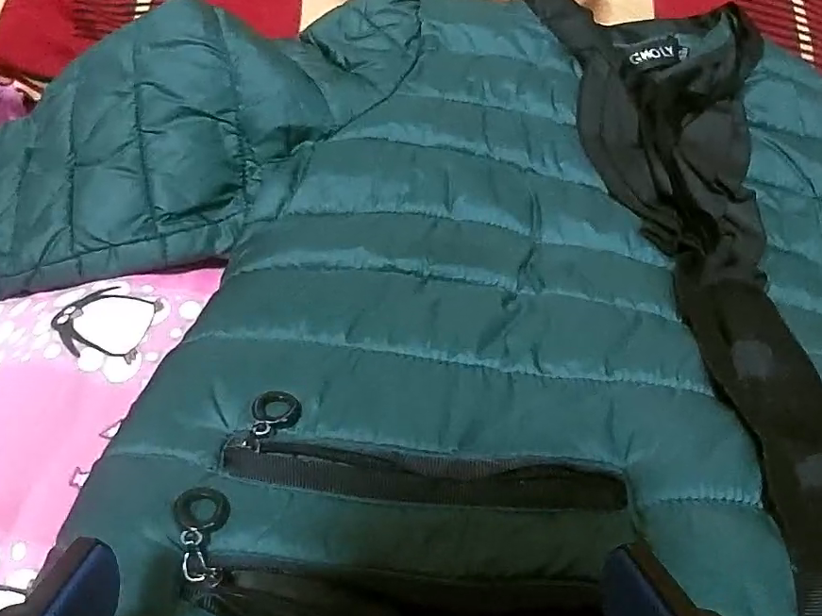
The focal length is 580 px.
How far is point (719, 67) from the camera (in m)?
0.29
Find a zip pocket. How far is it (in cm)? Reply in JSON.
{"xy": [375, 474], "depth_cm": 15.3}
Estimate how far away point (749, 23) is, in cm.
28.7
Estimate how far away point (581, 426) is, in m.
0.16
